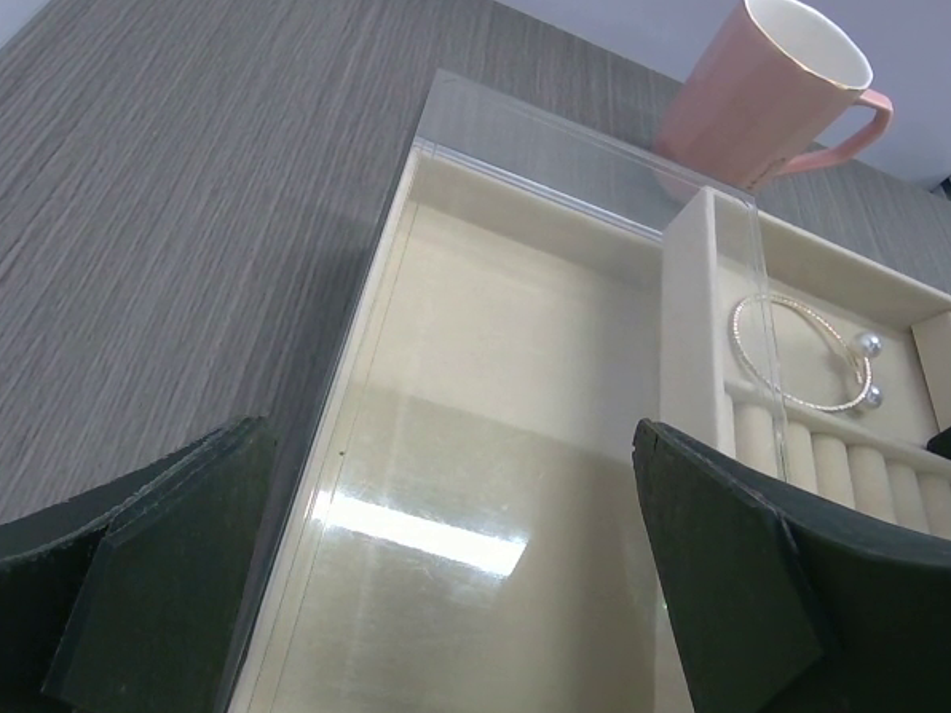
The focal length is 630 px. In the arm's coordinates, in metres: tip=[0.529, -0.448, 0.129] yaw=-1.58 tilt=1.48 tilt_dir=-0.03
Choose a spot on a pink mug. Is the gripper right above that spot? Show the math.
Pink mug: pixel (781, 70)
Going straight down, the gripper lands at: (400, 511)
Error right in the image ≈ 0.172 m
Error up in the image ≈ 0.229 m
Image right, in the arm's axes = (cos(yaw), sin(yaw)) = (cos(-1.58), sin(-1.58)) = (-0.009, -1.000)
Image up, in the arm's axes = (-sin(yaw), cos(yaw)) = (1.000, -0.009)
Move = error right · image right + error up · image up = 0.172 · (-0.009, -1.000) + 0.229 · (1.000, -0.009) = (0.227, -0.174) m
Goal = tip + move = (0.529, -0.448) + (0.227, -0.174) = (0.756, -0.622) m
Distance to move = √(0.227² + (-0.174)²) = 0.286 m
Lined up (within 0.02 m)? 0.286 ≥ 0.02, so no
